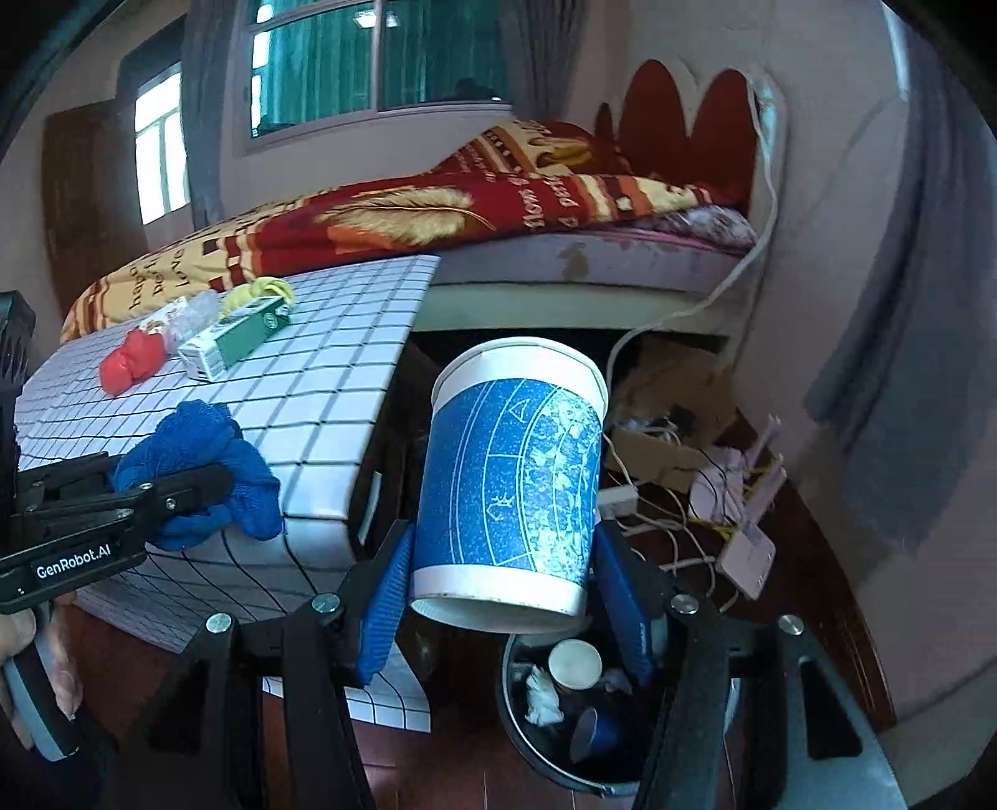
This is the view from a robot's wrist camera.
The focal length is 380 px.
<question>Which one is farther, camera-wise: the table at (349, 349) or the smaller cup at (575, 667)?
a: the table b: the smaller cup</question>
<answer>b</answer>
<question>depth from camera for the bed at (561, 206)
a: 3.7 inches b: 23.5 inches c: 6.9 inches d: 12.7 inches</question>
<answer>b</answer>
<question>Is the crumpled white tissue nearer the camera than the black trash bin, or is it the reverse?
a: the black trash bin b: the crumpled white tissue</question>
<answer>a</answer>
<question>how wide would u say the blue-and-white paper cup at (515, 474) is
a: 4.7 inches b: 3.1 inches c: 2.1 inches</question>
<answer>c</answer>
